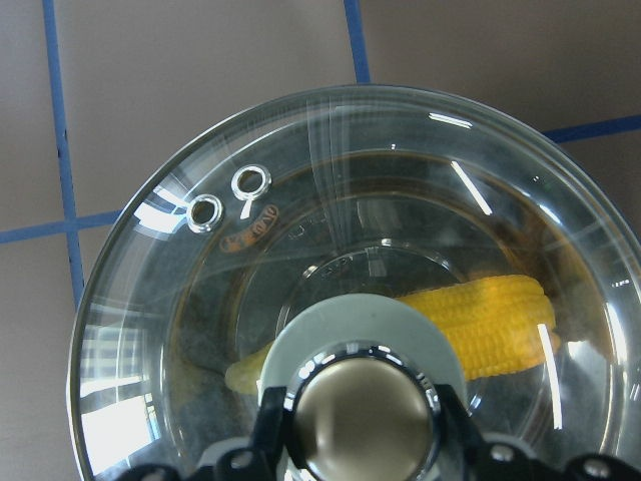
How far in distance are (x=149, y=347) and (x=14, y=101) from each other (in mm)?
287

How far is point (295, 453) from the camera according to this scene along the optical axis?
13.4cm

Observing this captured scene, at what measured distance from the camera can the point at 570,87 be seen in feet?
1.053

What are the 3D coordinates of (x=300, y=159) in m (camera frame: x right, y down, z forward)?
(-0.012, -0.037, 0.218)

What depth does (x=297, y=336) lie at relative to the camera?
163 mm

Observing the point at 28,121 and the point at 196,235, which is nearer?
the point at 196,235

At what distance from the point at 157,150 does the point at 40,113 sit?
0.108 meters

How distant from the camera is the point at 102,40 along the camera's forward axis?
0.369 m

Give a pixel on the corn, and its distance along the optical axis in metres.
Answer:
(490, 311), 0.220 metres

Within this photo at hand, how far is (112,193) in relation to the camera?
36.1cm

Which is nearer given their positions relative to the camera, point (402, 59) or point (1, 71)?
point (402, 59)

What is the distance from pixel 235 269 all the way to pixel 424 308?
0.323 feet

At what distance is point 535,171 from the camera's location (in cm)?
19.4

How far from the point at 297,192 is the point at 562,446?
0.558ft

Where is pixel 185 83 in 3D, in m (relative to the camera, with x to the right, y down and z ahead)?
(-0.109, -0.119, 0.358)

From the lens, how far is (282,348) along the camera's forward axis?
16.3 cm

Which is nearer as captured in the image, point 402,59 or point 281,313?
point 281,313

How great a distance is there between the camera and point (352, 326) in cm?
15.9
